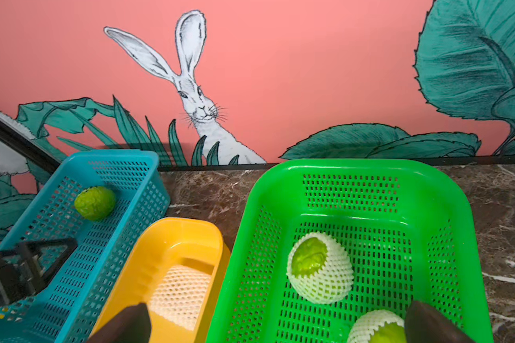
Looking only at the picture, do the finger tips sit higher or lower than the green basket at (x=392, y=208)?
lower

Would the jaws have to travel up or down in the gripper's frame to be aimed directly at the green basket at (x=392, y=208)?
down

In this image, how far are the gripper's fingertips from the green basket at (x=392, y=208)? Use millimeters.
336 mm

